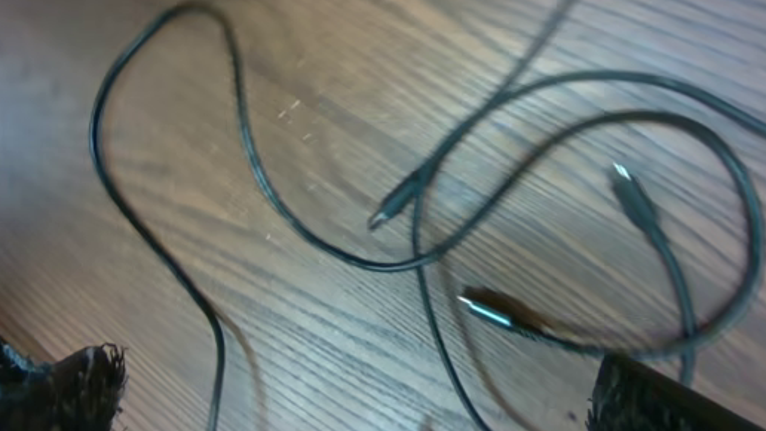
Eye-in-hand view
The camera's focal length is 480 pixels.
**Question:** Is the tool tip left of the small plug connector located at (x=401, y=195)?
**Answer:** yes

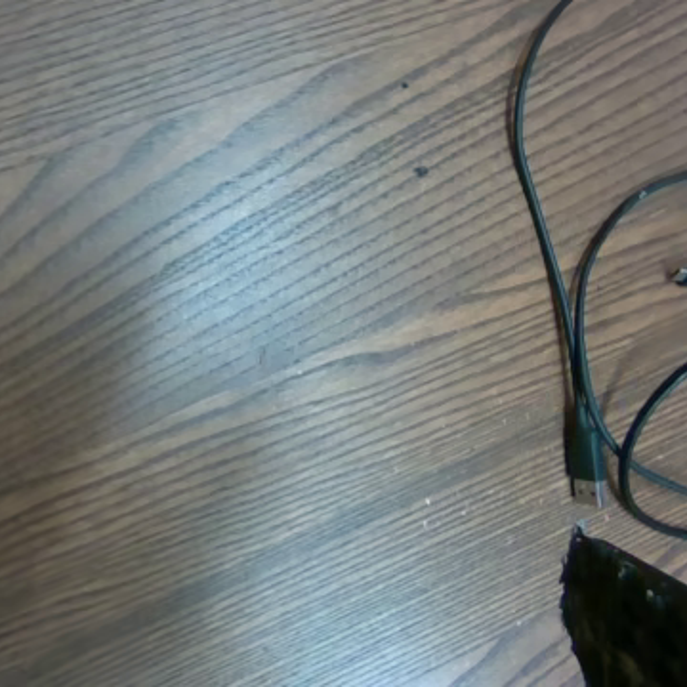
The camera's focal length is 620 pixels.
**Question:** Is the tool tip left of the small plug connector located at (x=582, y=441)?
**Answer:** yes

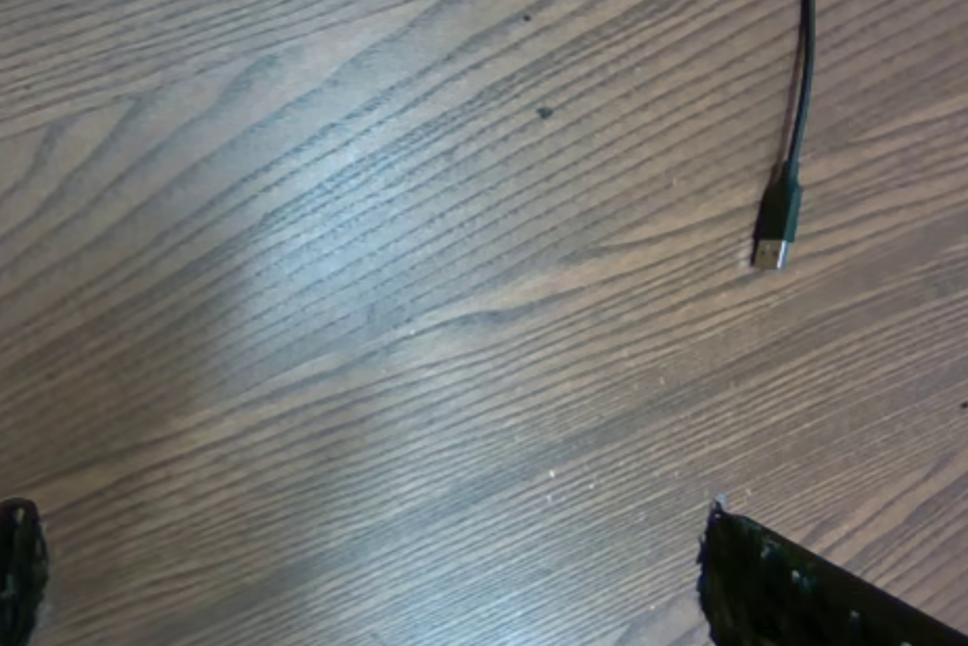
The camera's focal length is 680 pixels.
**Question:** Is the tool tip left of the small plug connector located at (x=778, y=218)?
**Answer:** yes

